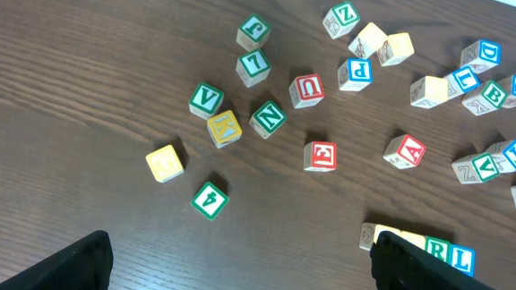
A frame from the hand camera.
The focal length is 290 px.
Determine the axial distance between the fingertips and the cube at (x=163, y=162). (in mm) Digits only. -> 198
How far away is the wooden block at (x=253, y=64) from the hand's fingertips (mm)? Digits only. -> 277
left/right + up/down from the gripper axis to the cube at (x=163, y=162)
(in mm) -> 81 left / 80 down
